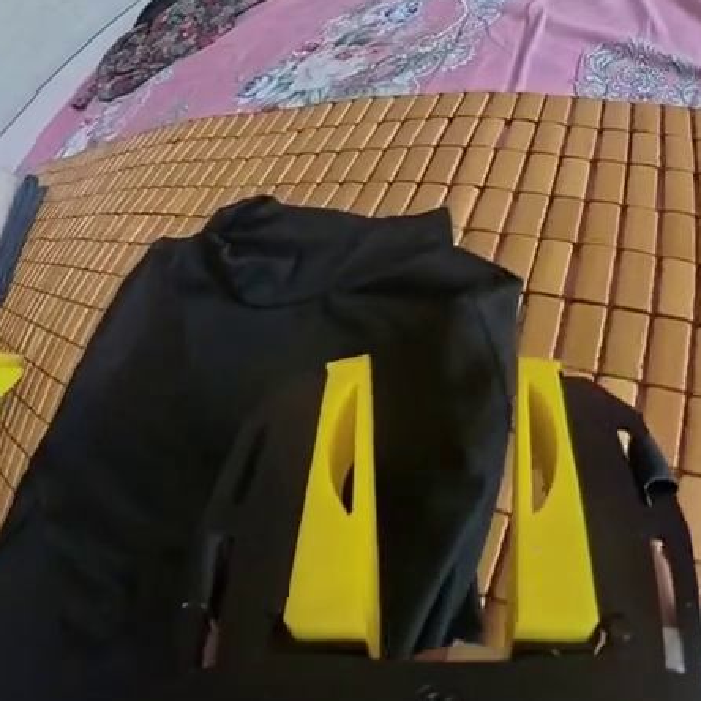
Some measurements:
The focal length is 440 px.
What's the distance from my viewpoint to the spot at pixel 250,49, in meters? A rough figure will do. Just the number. 0.63
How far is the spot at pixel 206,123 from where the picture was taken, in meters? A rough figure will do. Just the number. 0.54
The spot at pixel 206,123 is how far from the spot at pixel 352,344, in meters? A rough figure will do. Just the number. 0.45
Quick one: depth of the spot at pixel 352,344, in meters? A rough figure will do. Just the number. 0.27
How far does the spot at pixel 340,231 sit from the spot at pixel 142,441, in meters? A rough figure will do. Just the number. 0.21
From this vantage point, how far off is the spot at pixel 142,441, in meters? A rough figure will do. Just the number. 0.31
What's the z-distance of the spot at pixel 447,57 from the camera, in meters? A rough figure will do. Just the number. 0.40
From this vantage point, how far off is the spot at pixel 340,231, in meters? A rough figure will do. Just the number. 0.31
